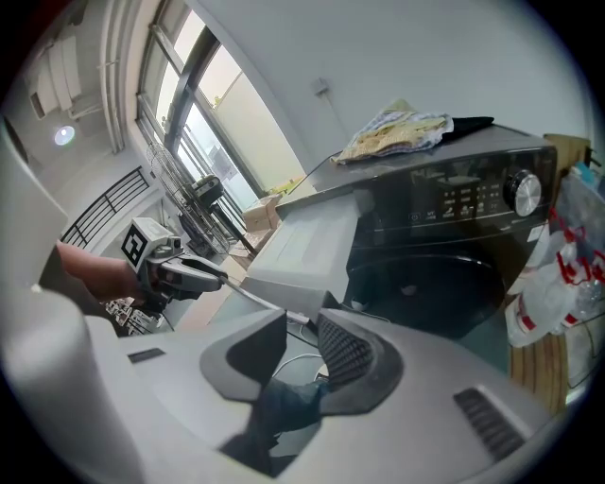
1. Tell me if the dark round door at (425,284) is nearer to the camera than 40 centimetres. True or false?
True
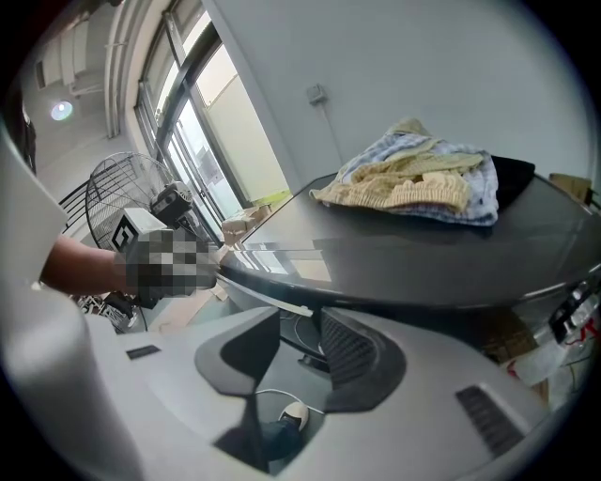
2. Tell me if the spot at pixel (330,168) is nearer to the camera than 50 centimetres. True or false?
False
